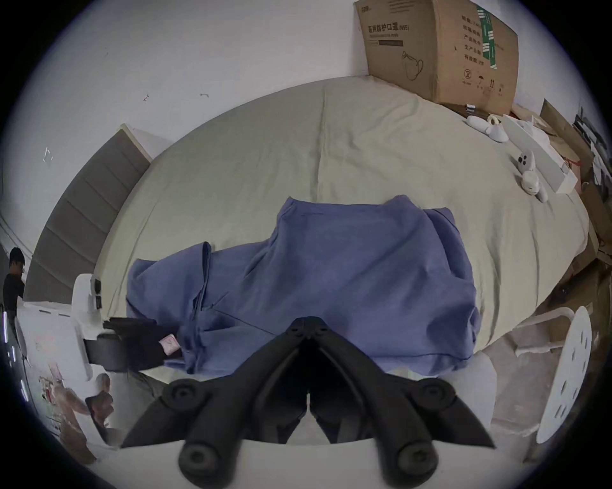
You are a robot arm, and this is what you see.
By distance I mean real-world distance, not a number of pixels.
Measure pixel (x=212, y=146) to pixel (x=157, y=202), straight line. Tell me briefly. -> Pixel (x=212, y=146) and pixel (x=157, y=202) are 24.4 cm apart.
What's the depth to pixel (x=268, y=95)? Tell me briefly. -> The camera's distance to pixel (x=268, y=95) comes out to 71.4 cm.
How far is pixel (x=174, y=209) from me, looking through this camera? Use a full sentence. -> In this image, the depth of pixel (x=174, y=209) is roughly 34.4 cm.
Quick check: how far is pixel (x=174, y=209) from pixel (x=403, y=213)? Use a full sentence. -> Measured point to point, pixel (x=174, y=209) and pixel (x=403, y=213) are 44.5 cm apart.
Which object lies further away from the lens, pixel (x=157, y=202) or pixel (x=212, y=146)? Use a full sentence. -> Of pixel (x=157, y=202) and pixel (x=212, y=146), the one with the larger depth is pixel (x=212, y=146).
Camera-to-pixel (x=403, y=213) range? Use a full sentence. -> Seen from the camera, pixel (x=403, y=213) lies at a depth of 16.4 cm.
Find the real distance, not the image one, between pixel (x=299, y=215) and pixel (x=326, y=106). Tell me briefly. -> The distance of pixel (x=299, y=215) from pixel (x=326, y=106) is about 43.8 cm.
